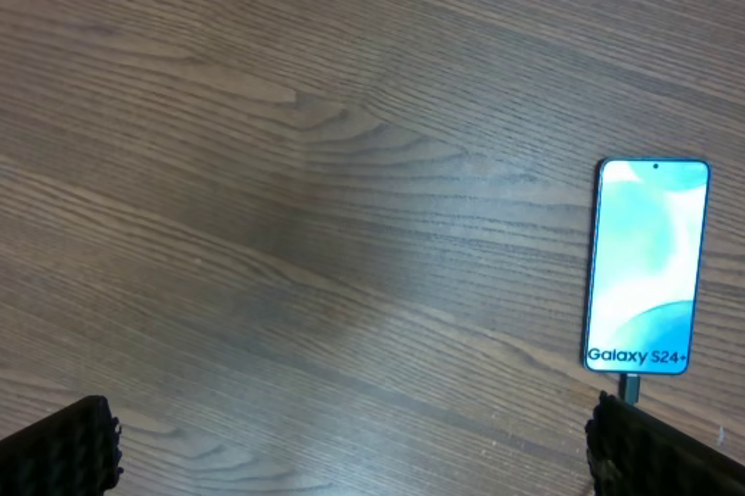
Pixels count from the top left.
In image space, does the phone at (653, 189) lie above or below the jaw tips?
Above.

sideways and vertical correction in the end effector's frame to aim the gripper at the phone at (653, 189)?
Right 22.3 centimeters, then down 2.7 centimeters.

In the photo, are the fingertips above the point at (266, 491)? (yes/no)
Yes.

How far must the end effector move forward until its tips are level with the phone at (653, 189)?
Approx. 24.8 centimeters.

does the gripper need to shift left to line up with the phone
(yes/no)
no

